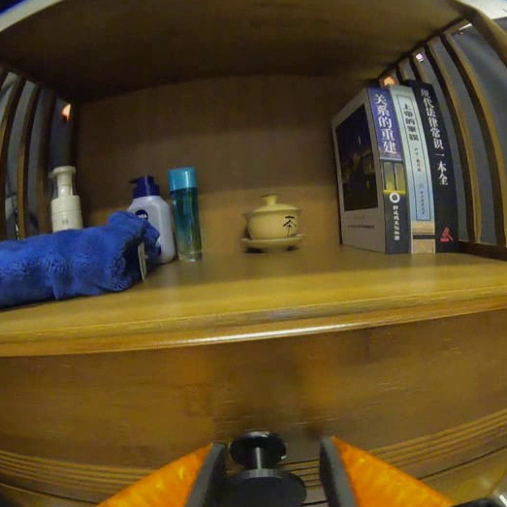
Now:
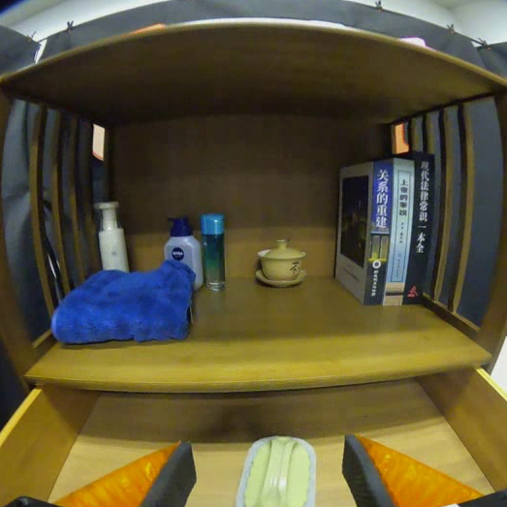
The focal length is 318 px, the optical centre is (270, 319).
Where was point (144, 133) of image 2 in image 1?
[113, 105]
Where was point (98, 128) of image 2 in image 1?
[62, 102]
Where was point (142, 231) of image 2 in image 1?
[108, 206]
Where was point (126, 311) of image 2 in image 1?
[39, 248]
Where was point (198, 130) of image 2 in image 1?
[168, 96]
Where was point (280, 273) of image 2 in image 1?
[271, 231]
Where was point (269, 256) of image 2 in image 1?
[255, 211]
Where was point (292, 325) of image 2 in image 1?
[288, 269]
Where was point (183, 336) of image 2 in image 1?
[121, 287]
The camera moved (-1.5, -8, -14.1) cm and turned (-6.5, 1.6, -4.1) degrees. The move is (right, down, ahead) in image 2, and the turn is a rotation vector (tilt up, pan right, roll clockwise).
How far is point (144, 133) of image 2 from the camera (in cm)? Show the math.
Same point in image 1: (113, 105)
Lens distortion: too large to triangulate
Depth by eye ≈ 44.1 cm
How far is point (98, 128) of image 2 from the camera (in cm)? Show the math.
Same point in image 1: (62, 102)
Lens distortion: too large to triangulate
Depth by eye ≈ 38.8 cm
